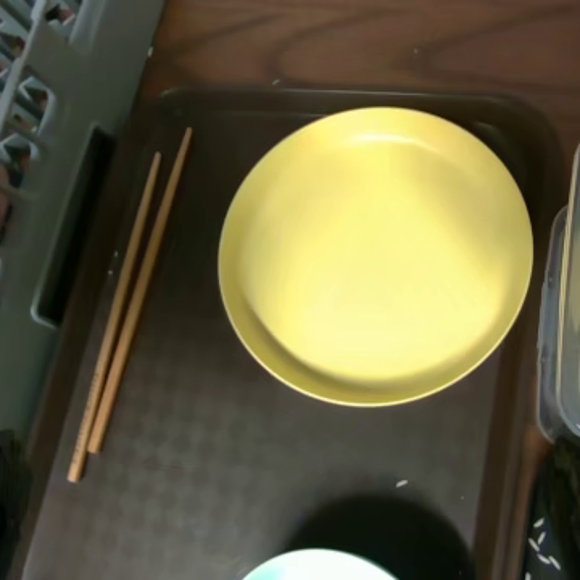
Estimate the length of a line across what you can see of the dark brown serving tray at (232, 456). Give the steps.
Physical size: about 30.7 cm
Edge pixels: (65, 330), (533, 346)
Size in pixels = sqrt((533 - 65)^2 + (346 - 330)^2) = 468 px
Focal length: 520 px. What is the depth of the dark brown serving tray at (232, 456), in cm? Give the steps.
Depth = focal length * physical size / size in pixels = 520 * 30.7 / 468 = 34.1 cm
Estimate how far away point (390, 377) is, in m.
0.306
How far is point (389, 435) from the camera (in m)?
0.300
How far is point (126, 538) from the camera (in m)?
0.332
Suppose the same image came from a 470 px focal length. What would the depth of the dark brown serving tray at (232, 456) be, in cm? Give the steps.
Depth = focal length * physical size / size in pixels = 470 * 30.7 / 468 = 30.8 cm
